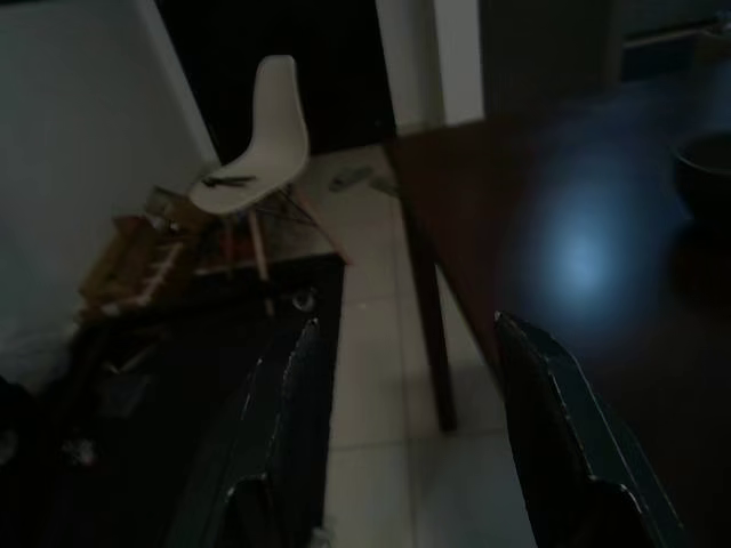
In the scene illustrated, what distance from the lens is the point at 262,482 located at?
0.065 meters

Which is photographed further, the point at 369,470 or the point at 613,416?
the point at 369,470

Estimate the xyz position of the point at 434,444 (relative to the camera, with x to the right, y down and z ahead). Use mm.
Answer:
(137, 360, 981)

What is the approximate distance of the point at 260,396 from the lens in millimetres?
78

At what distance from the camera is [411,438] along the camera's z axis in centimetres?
100.3

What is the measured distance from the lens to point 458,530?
83.6 centimetres

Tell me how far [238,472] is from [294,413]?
0.015m

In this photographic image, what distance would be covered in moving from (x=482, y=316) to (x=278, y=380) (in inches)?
11.95

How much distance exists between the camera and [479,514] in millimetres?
851

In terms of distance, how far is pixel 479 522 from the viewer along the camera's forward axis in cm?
84.0

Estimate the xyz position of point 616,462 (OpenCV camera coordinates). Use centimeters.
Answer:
(3.6, 2.7, 6.7)

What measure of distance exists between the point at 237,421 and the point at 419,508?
918 millimetres

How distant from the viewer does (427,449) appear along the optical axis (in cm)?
97.6

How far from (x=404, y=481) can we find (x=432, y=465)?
0.064 metres

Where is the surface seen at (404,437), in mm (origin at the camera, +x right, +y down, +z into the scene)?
(77, 356, 1010)

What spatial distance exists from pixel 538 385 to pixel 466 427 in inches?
38.54

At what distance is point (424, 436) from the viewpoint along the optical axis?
3.283 ft

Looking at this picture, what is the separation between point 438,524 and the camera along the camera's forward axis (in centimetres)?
85.2
